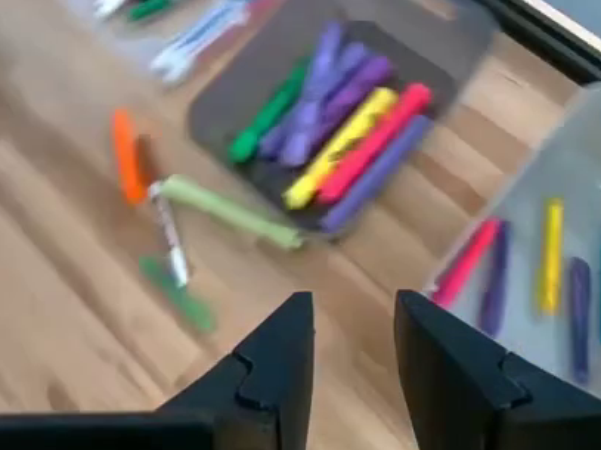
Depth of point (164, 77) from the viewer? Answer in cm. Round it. 43cm
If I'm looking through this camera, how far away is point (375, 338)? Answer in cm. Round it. 36cm
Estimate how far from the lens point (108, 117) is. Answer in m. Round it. 0.43m
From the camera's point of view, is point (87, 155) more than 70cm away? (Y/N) N
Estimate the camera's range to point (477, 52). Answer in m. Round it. 0.39m
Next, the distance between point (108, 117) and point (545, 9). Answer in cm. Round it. 38cm
